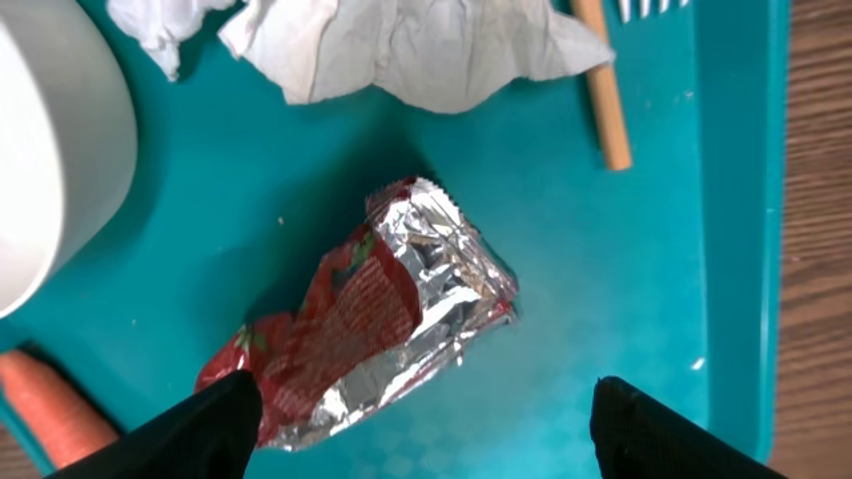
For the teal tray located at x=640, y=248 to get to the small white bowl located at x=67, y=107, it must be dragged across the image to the left.
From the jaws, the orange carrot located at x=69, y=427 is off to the left as seen in the photo.
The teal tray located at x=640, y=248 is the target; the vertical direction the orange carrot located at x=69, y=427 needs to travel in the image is up.
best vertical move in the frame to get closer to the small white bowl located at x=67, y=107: up
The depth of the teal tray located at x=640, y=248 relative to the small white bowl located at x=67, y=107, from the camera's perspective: farther.
